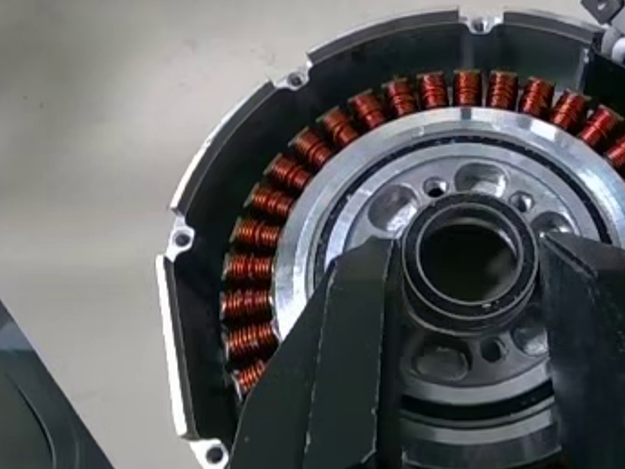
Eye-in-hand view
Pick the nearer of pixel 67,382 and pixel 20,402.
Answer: pixel 67,382
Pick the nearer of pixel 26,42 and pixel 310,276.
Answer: pixel 310,276
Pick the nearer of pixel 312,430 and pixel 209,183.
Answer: pixel 312,430
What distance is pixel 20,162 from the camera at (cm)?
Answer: 16.6cm
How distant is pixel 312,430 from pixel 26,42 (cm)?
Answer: 15.1cm
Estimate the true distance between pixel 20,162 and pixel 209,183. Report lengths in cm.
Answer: 6.8cm
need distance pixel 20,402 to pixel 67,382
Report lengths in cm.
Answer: 18.9cm
